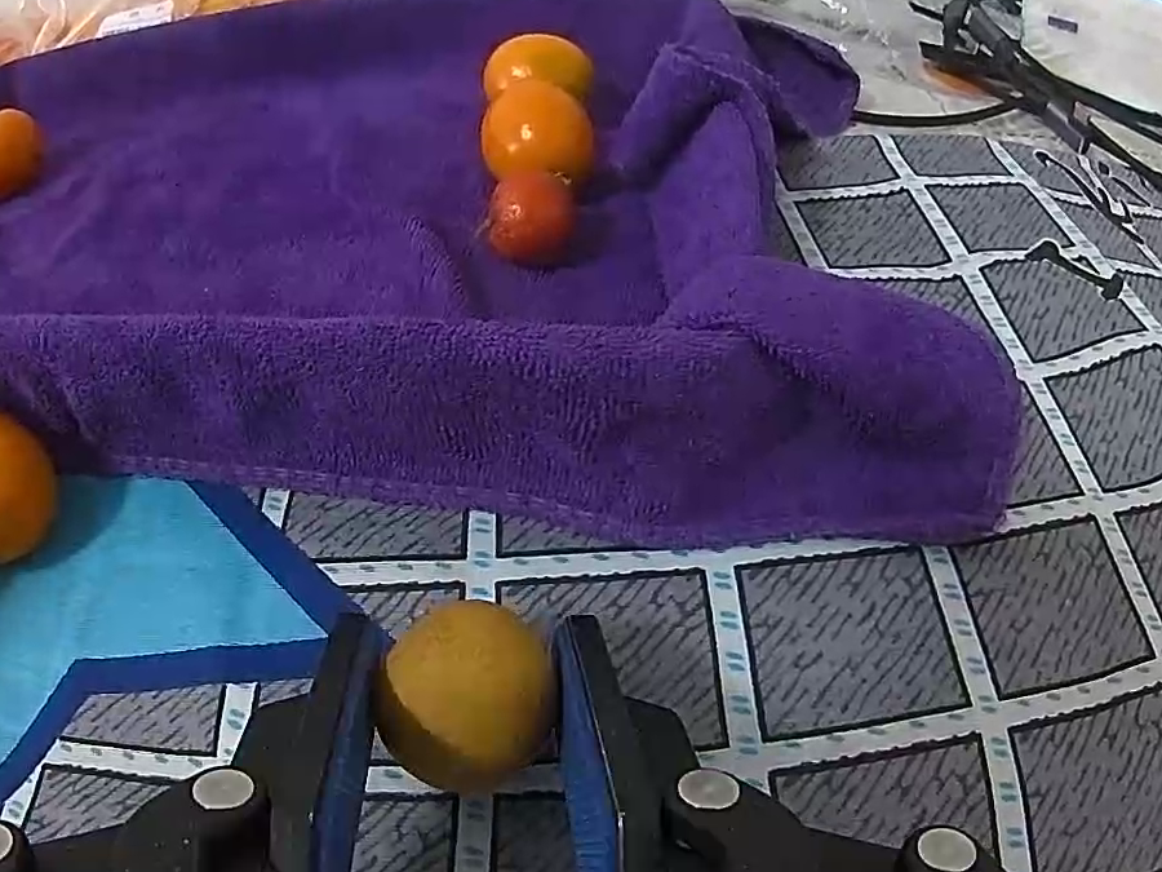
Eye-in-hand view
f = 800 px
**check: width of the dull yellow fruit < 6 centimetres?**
yep

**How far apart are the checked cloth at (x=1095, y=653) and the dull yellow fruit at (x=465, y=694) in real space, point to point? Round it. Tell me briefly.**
I'd say 11 centimetres.

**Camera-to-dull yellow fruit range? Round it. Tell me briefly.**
10 centimetres from the camera.

